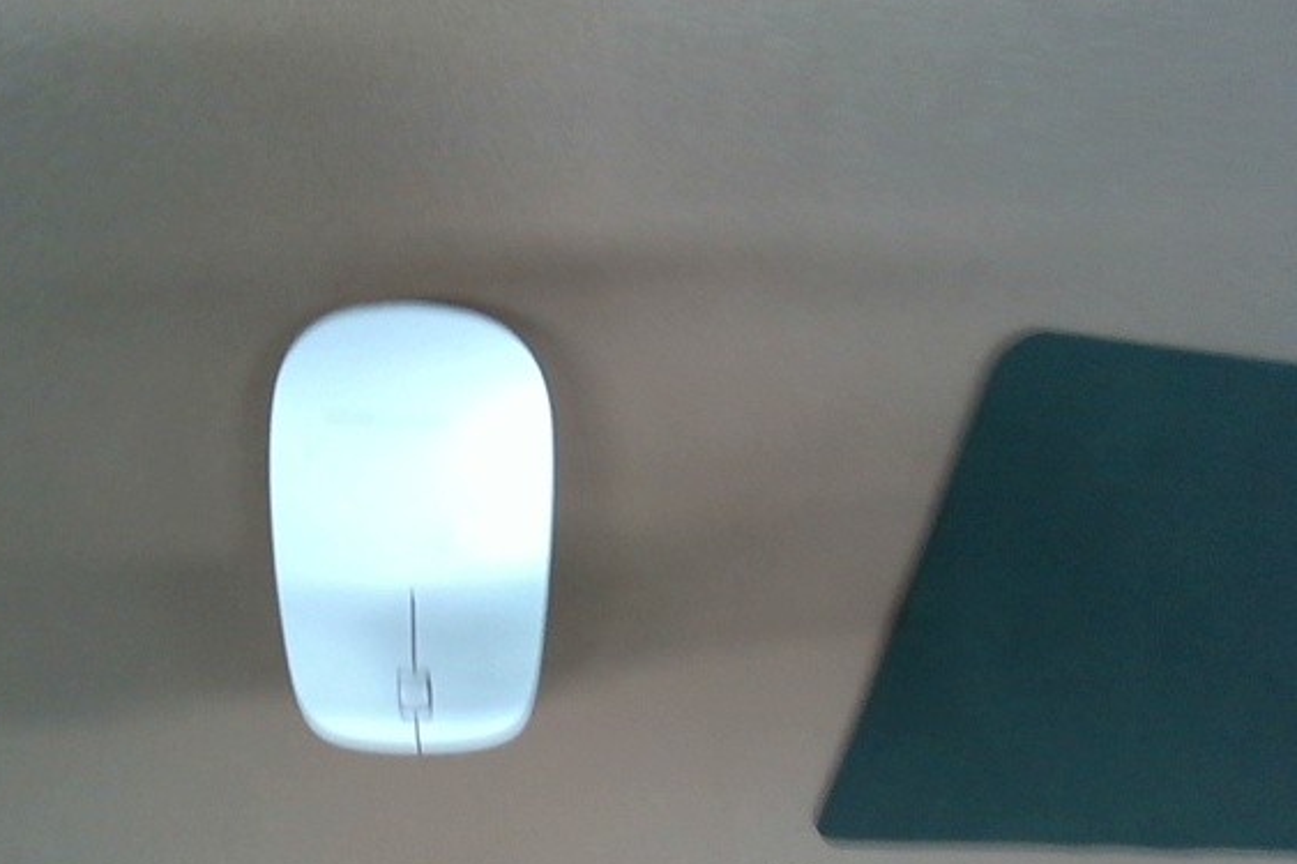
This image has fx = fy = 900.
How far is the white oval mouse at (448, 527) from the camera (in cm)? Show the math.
True span: about 6.0 cm
Opposite edges: (272, 527), (551, 527)
Span in the image = 551 - 272 = 279 px
Distance = focal length * true span / span in the image = 900 * 6.0 / 279 = 19.4 cm
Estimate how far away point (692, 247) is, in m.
0.188
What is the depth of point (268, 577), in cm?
21.7
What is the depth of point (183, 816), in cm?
24.9
